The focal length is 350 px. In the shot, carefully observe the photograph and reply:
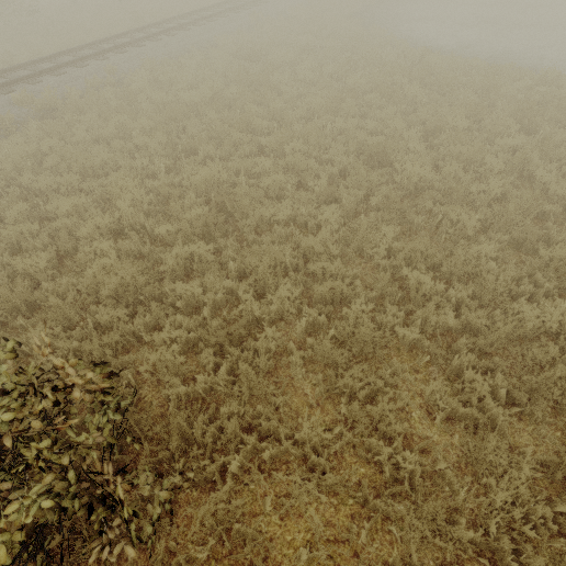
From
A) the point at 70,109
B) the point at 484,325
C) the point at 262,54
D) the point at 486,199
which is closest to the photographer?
the point at 484,325

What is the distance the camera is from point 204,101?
1120 centimetres

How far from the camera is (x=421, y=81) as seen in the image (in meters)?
12.0

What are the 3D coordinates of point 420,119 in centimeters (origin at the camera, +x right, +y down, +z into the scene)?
(374, -447, 981)

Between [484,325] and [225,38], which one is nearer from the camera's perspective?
[484,325]

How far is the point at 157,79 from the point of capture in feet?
42.6

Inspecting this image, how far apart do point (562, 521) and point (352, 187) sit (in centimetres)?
625

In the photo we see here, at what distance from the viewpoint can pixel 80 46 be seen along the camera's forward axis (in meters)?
14.6

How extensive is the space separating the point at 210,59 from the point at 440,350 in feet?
49.7

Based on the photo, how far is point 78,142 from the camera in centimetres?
970

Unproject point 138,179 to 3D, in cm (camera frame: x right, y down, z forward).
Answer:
(-321, -229, 772)

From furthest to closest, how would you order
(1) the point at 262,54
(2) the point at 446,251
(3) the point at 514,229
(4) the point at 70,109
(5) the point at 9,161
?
1. (1) the point at 262,54
2. (4) the point at 70,109
3. (5) the point at 9,161
4. (3) the point at 514,229
5. (2) the point at 446,251

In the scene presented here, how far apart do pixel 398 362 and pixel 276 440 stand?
2018 millimetres

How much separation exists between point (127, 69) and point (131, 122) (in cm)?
542

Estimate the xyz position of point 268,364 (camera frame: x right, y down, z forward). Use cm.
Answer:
(-21, 114, 484)

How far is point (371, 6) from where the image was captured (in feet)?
73.4

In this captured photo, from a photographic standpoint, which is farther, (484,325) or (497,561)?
(484,325)

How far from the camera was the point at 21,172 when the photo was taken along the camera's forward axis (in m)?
8.06

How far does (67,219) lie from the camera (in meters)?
6.83

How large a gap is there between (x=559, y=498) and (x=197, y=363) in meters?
4.45

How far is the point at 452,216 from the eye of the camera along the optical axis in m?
6.52

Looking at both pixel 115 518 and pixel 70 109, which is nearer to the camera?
pixel 115 518

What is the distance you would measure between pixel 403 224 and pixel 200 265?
405cm
